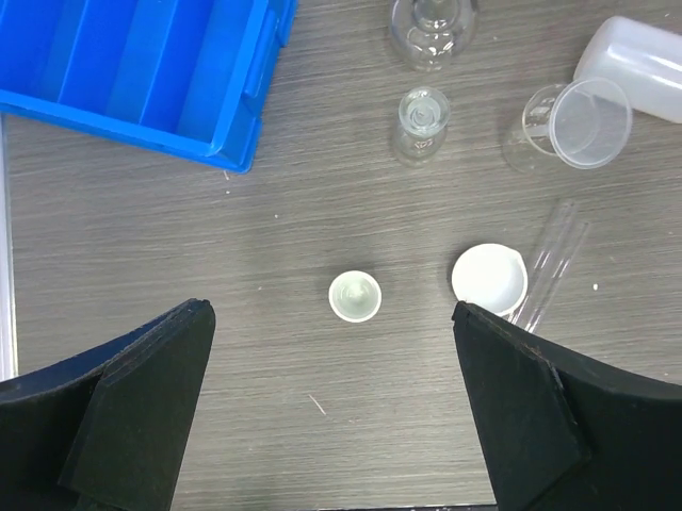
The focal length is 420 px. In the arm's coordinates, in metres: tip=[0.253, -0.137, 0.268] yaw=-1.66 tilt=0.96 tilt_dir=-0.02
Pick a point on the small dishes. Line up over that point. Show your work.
Small dishes: pixel (354, 296)
Where the gripper would land: (360, 298)
Offset right in the image ≈ -0.005 m
Offset up in the image ≈ 0.002 m
Image right, in the arm's axes = (cos(yaw), sin(yaw)) = (cos(-1.66), sin(-1.66)) = (-0.089, -0.996)
Image up, in the arm's axes = (-sin(yaw), cos(yaw)) = (0.996, -0.089)
Move = offset right * image right + offset up * image up = -0.005 * (-0.089, -0.996) + 0.002 * (0.996, -0.089) = (0.002, 0.005) m
Goal = tip + move = (0.253, -0.137) + (0.002, 0.005) = (0.255, -0.132) m
Distance to move = sqrt(0.002^2 + 0.005^2) = 0.005 m
Lined up to begin with (within 0.02 m)? 0.005 < 0.02, so yes
